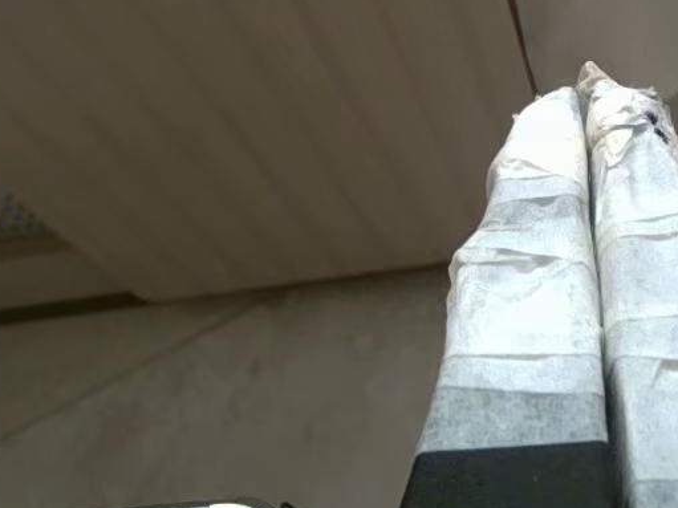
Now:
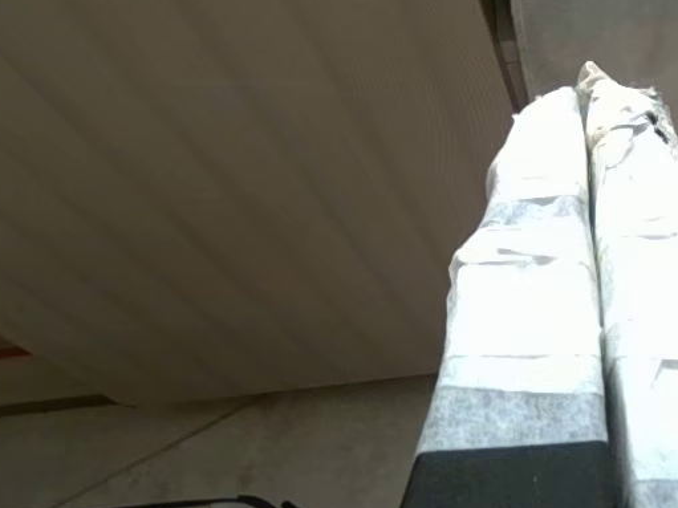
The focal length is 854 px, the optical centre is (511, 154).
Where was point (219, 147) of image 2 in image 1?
[242, 6]
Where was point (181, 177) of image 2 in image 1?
[207, 38]
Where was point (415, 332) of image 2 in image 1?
[413, 214]
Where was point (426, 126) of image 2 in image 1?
out of view
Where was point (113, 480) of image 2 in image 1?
[133, 373]
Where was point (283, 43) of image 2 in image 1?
out of view
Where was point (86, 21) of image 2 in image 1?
out of view
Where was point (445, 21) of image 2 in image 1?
out of view
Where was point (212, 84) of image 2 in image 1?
out of view
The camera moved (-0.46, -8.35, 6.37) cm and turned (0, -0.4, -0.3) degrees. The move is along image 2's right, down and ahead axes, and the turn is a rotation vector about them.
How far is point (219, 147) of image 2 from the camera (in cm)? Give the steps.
Match in image 1: (242, 6)
Lens distortion: small
With the camera's turn undone = (242, 6) rotated by (0, 0.4, 0.3) degrees = (249, 5)
Parallax in y = 5 - 147 = -142 px
Pixels from centre = 5 - 154 = -149 px
Depth = (focal length · move down - pixels from centre · move ahead) / parallax = (854 · (-8.35) - (-149) · 6.37) / (-142) = (-7130.9 - (-949.13)) / (-142) = -6181.77 / (-142) = 43.5 cm
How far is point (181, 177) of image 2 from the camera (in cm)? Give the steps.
Match in image 1: (207, 38)
Lens distortion: small
With the camera's turn undone = (207, 38) rotated by (0, 0.4, 0.3) degrees = (214, 37)
Parallax in y = 37 - 177 = -140 px
Pixels from centre = 37 - 154 = -117 px
Depth = (focal length · move down - pixels from centre · move ahead) / parallax = (854 · (-8.35) - (-117) · 6.37) / (-140) = (-7130.9 - (-745.29)) / (-140) = -6385.61 / (-140) = 45.6 cm
